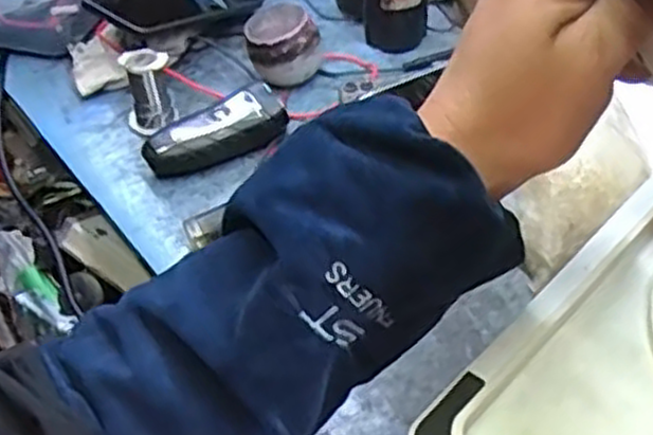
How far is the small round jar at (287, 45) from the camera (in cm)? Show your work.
Opposite edges: (282, 2), (282, 88)
True size ≈ 7.5 cm
Apparent size = 88 − 2 = 86 px
Focal length ≈ 810 px
Distance from the camera = focal length × true size ÷ apparent size = 810 × 7.5 ÷ 86 = 70.6 cm
